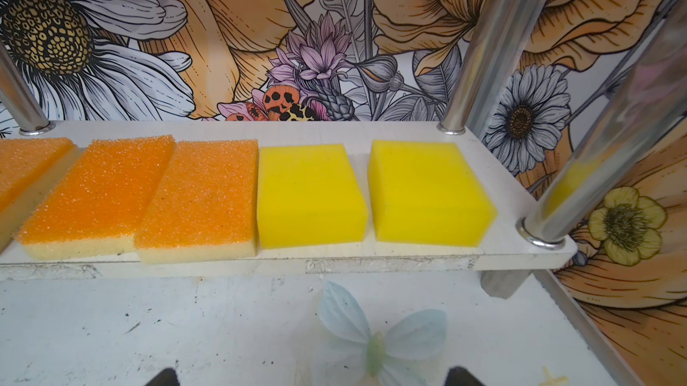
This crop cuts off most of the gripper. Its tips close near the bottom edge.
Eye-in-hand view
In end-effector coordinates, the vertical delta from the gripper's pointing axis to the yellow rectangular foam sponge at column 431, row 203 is 2.1cm up.
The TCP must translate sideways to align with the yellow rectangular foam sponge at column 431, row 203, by 7.6cm right.
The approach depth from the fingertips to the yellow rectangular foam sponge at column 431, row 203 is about 10.2cm.
